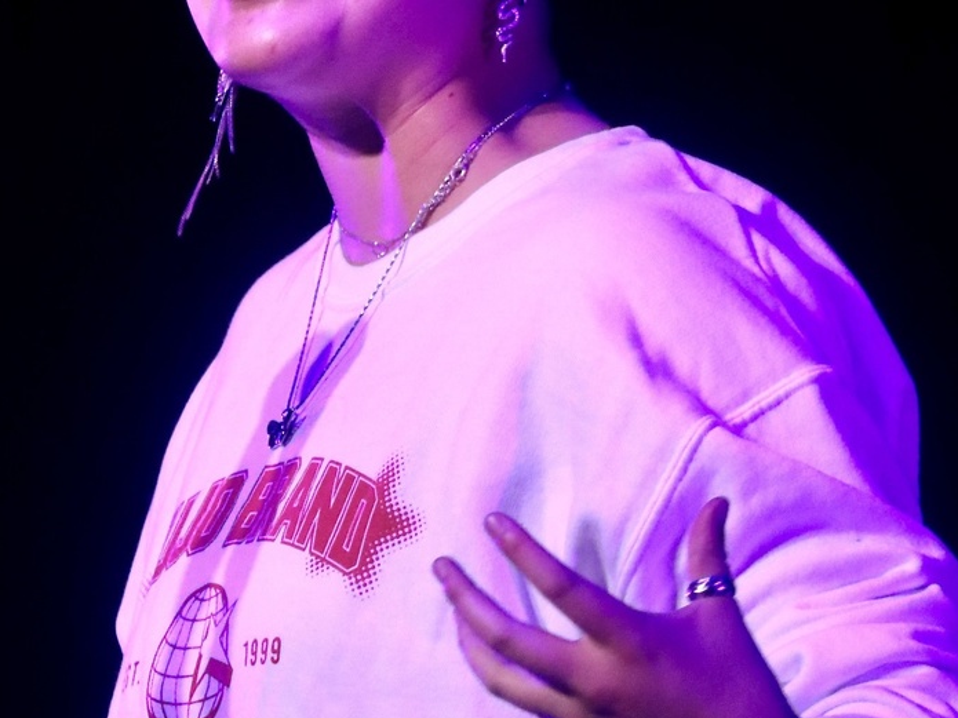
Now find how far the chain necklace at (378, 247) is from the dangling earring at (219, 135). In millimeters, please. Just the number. 128
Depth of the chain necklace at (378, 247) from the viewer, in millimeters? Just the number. 1037
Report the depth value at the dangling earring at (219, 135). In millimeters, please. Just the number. 1113
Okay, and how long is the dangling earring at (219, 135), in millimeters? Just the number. 88
